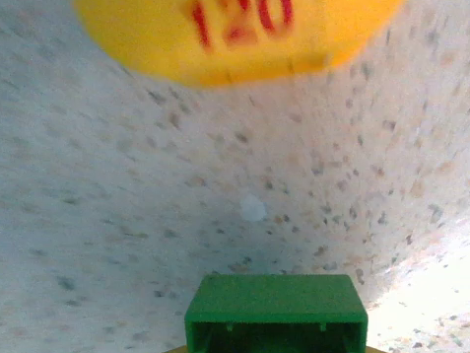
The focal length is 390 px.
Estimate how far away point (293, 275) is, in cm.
8.9
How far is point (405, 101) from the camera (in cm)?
9.9
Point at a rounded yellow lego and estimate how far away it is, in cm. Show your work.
Pixel: (197, 37)
Edge pixels: (92, 37), (369, 37)
Size in the image = 369 − 92 = 277 px
True size ≈ 5.1 cm
Depth = focal length × true size ÷ size in the image = 390 × 5.1 ÷ 277 = 7.2 cm
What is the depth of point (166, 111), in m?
0.103
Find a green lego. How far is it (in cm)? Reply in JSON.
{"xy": [276, 341], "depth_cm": 7.8}
